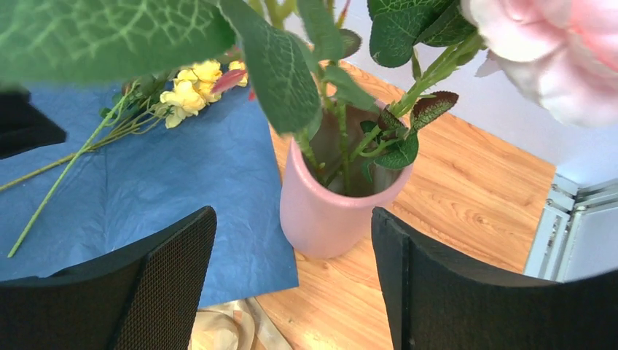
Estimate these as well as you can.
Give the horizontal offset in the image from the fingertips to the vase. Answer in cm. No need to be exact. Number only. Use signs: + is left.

-2

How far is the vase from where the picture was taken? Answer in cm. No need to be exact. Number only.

24

